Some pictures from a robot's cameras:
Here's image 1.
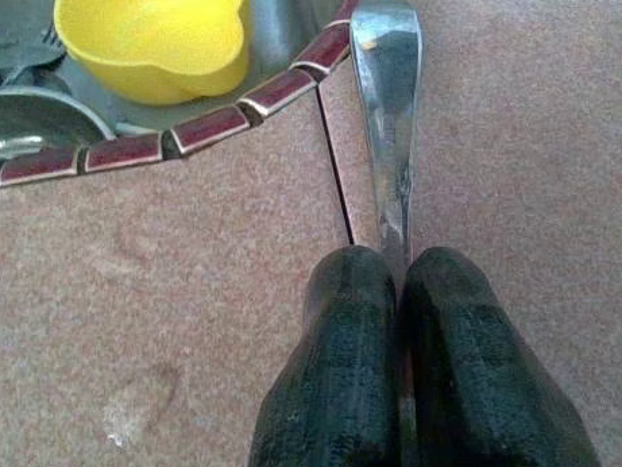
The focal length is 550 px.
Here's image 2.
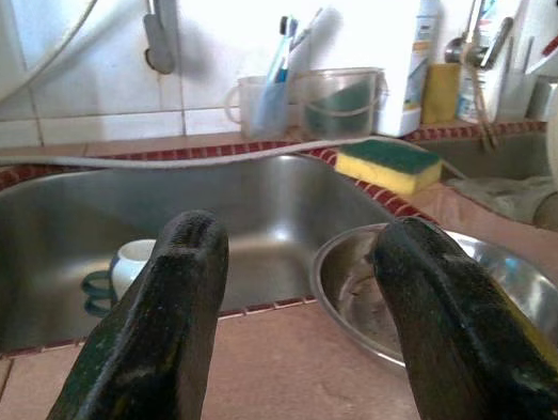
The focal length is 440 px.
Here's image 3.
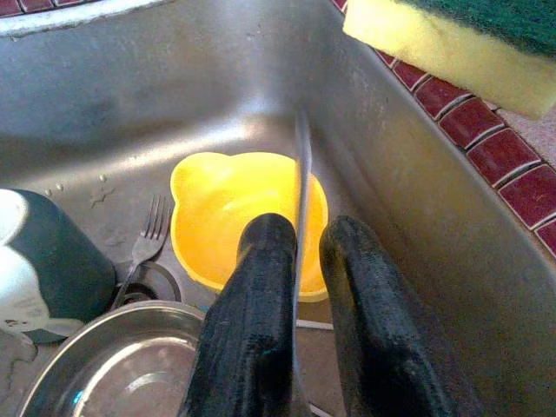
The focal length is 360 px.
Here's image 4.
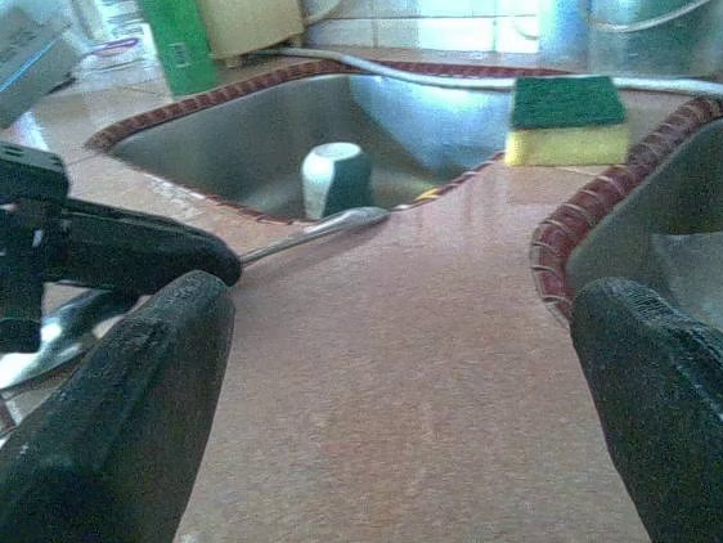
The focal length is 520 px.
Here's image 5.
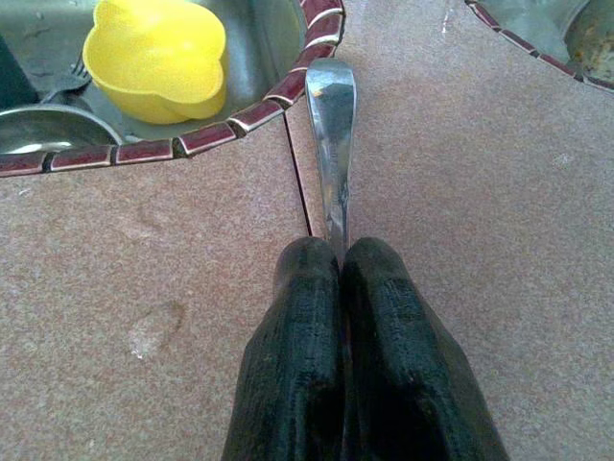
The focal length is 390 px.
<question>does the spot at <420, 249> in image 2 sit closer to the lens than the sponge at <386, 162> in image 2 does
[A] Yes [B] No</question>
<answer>[A]</answer>
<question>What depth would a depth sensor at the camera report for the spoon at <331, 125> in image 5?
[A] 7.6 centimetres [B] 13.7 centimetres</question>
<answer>[B]</answer>
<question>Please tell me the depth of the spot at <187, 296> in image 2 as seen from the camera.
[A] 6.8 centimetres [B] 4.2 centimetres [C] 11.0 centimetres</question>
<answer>[A]</answer>
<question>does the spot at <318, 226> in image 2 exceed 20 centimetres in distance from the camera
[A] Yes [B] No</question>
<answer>[A]</answer>
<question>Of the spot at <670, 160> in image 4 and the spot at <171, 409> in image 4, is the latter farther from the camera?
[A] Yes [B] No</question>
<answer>[B]</answer>
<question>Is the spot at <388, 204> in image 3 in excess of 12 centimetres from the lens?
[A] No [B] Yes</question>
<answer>[B]</answer>
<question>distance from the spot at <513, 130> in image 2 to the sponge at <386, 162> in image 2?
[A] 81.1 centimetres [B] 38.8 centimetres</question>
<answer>[B]</answer>
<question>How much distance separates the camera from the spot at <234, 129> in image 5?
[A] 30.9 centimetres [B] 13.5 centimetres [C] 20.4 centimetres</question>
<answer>[B]</answer>
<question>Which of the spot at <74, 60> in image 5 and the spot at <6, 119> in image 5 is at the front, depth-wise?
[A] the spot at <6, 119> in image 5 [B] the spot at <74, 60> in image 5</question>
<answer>[A]</answer>
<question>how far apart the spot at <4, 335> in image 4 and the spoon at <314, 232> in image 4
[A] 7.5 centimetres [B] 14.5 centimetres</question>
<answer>[B]</answer>
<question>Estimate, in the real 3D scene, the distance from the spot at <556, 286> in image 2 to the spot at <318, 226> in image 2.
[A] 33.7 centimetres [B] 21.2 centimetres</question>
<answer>[A]</answer>
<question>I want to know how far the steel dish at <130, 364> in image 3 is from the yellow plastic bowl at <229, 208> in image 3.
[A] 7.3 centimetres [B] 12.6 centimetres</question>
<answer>[B]</answer>
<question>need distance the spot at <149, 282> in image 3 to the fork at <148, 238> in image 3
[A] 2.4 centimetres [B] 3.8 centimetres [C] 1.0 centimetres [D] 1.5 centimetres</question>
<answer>[B]</answer>
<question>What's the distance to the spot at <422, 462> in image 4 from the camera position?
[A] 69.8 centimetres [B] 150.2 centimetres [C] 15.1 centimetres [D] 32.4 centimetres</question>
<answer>[C]</answer>
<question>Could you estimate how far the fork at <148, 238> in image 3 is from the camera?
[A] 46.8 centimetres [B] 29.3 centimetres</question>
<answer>[B]</answer>
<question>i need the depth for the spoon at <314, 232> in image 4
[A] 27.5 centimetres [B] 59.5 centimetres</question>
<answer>[A]</answer>
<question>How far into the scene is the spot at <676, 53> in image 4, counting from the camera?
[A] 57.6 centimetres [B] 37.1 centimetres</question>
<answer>[B]</answer>
